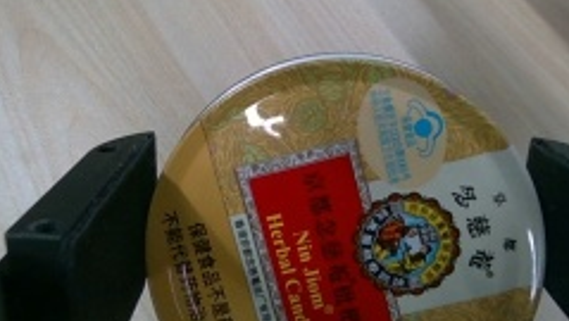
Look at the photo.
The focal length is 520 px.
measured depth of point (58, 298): 62mm
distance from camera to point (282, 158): 76mm
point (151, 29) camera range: 166mm
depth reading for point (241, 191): 76mm
